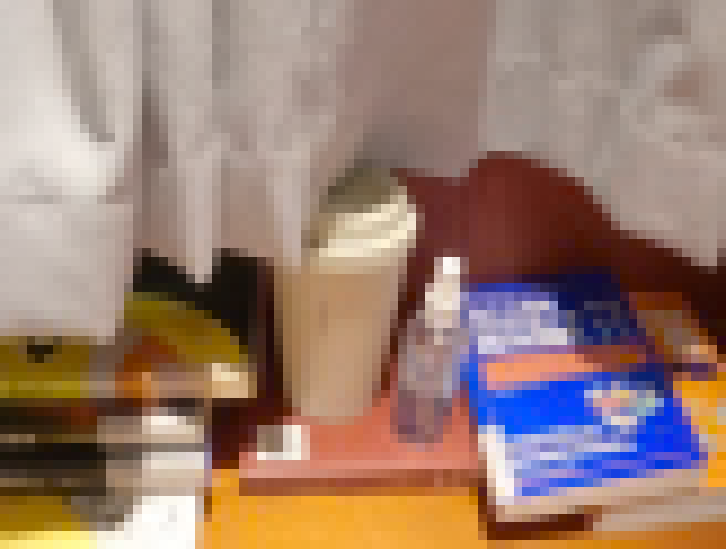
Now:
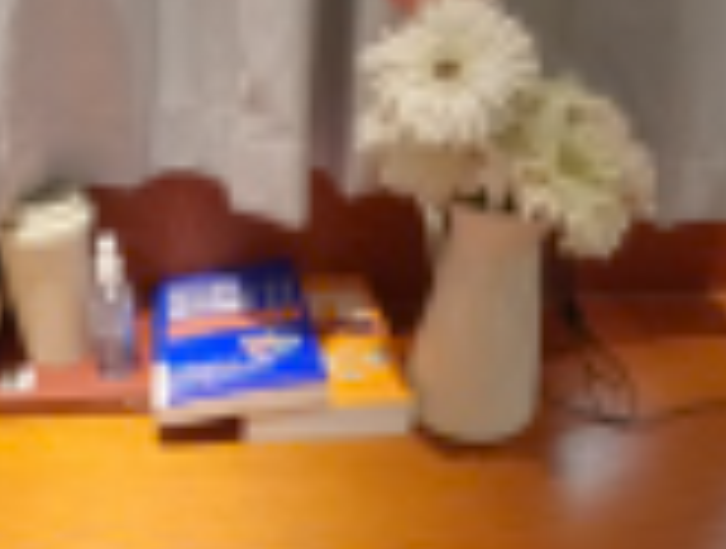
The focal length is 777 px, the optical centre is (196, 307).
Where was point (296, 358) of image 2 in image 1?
[663, 426]
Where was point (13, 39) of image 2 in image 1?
out of view
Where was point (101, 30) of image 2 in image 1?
out of view
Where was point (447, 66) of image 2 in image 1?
out of view
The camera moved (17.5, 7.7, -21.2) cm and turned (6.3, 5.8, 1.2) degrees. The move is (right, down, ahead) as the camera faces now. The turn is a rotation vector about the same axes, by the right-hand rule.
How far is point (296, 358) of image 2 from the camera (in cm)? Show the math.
Same point in image 1: (663, 426)
Lens distortion: too large to triangulate
Depth by eye ≈ 66.4 cm
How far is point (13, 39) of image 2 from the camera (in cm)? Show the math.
Same point in image 1: out of view, so can't triangulate
Depth by eye ≈ 54.2 cm
